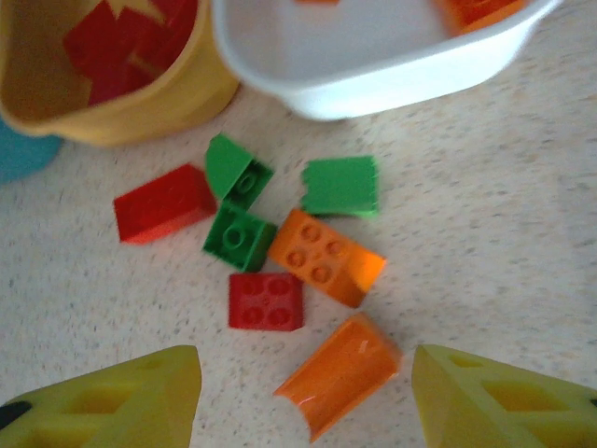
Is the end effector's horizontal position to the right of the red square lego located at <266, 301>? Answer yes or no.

yes

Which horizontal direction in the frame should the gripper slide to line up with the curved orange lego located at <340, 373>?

right

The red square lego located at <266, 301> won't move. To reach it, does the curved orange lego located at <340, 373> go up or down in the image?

up

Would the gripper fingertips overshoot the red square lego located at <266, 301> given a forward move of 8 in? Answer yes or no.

yes

